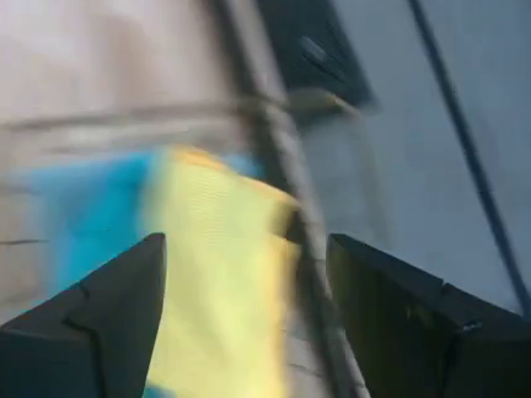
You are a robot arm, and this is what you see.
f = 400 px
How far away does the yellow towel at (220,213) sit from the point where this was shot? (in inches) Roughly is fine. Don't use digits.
nine inches
